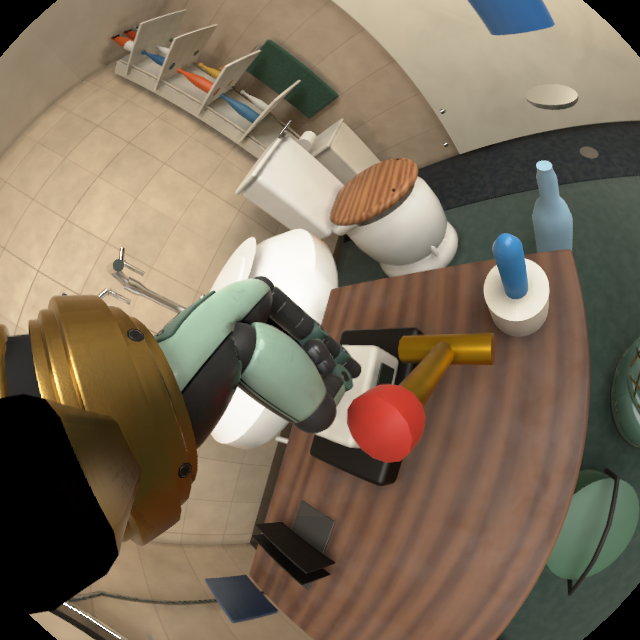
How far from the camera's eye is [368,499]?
9.41 inches

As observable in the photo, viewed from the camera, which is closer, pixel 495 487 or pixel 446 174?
pixel 495 487

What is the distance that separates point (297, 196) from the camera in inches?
43.38

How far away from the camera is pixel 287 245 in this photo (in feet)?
1.872

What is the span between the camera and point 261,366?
0.247 feet

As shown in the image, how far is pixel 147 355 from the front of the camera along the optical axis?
0.041 meters

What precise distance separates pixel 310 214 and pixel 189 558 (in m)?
2.099

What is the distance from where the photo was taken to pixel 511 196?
3.420 feet

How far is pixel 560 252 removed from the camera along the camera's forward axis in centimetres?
18.1

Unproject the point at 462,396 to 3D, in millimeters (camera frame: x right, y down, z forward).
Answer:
(148, 80, 222)

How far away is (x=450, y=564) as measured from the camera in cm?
13.6

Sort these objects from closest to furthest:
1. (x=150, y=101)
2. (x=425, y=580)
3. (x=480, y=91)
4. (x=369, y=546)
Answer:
1. (x=425, y=580)
2. (x=369, y=546)
3. (x=480, y=91)
4. (x=150, y=101)

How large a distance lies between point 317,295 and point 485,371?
0.350 metres

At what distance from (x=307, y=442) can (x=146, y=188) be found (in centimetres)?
150.6

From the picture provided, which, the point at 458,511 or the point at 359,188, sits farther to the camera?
the point at 359,188

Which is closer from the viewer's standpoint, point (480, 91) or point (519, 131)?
point (480, 91)

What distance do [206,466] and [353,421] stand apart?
153.8 centimetres

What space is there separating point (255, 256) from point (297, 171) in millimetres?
812

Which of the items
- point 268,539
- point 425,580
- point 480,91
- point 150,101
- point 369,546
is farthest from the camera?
point 150,101

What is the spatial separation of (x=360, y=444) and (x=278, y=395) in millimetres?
33

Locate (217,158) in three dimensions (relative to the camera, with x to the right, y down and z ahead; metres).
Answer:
(-0.685, -1.080, 1.329)

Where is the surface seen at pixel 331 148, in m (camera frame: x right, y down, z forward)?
(0.071, -1.053, 1.282)

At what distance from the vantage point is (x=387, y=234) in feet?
3.593
